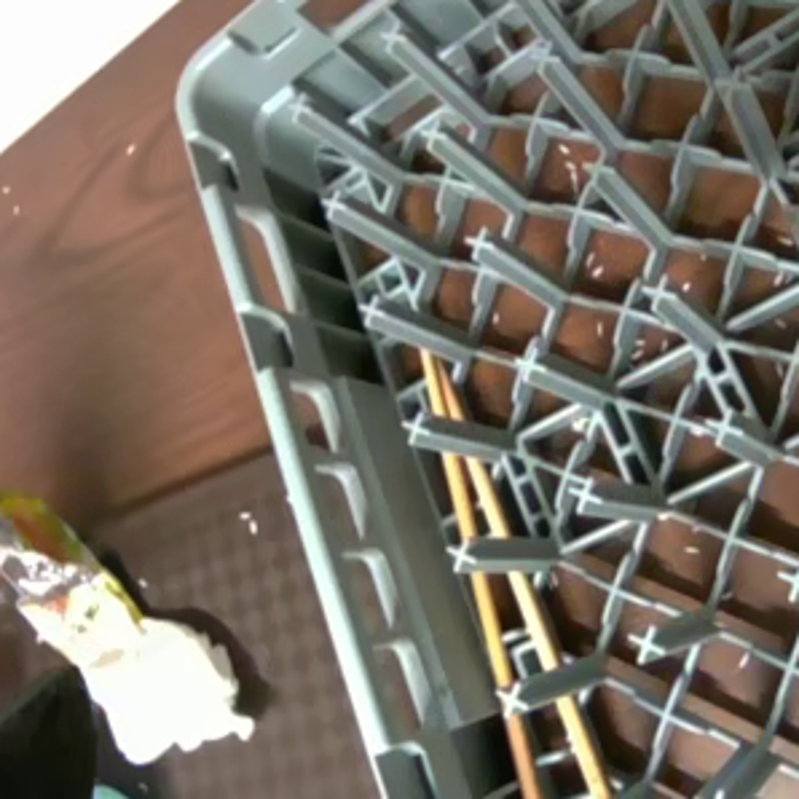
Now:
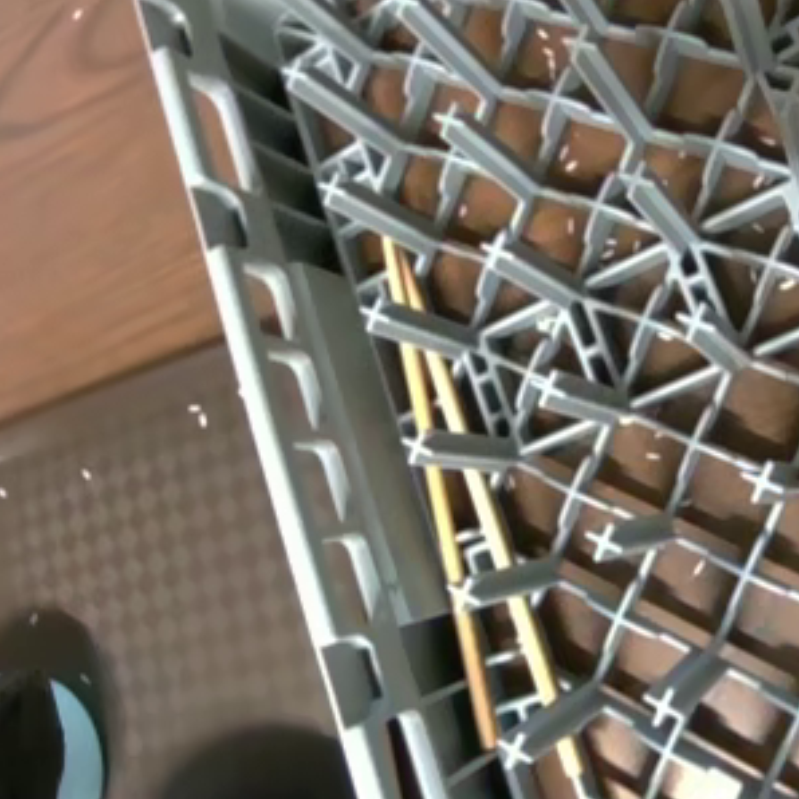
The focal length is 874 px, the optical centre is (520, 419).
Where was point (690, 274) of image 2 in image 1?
[717, 373]
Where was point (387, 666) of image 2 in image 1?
[439, 771]
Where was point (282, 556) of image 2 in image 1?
[333, 659]
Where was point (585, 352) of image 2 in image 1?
[620, 451]
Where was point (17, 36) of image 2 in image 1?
[76, 171]
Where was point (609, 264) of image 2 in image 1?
[639, 364]
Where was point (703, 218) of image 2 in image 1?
[727, 318]
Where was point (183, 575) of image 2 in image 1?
[239, 680]
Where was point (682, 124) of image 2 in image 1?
[702, 229]
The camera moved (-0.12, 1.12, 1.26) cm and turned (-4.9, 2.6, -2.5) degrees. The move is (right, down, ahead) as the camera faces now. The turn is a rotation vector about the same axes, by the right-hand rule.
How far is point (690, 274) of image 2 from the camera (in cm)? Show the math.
Match in image 1: (717, 373)
Lens distortion: small
With the camera's turn undone = (717, 373) rotated by (4.9, -2.6, 2.5) degrees = (681, 306)
Parallax in y = 306 - 274 = 32 px
Pixels from centre = 306 - 419 = -113 px
Depth = (focal length * move down - pixels from centre * move ahead) / parallax = (874 * 1.12 - (-113) * 1.26) / 32 = (978.88 - (-142.38)) / 32 = 1121.26 / 32 = 35.0 cm
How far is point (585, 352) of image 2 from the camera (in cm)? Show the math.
Match in image 1: (620, 451)
Lens distortion: small
With the camera's turn undone = (620, 451) rotated by (4.9, -2.6, 2.5) degrees = (580, 380)
Parallax in y = 380 - 352 = 28 px
Pixels from centre = 380 - 419 = -39 px
Depth = (focal length * move down - pixels from centre * move ahead) / parallax = (874 * 1.12 - (-39) * 1.26) / 28 = (978.88 - (-49.14)) / 28 = 1028.02 / 28 = 36.7 cm
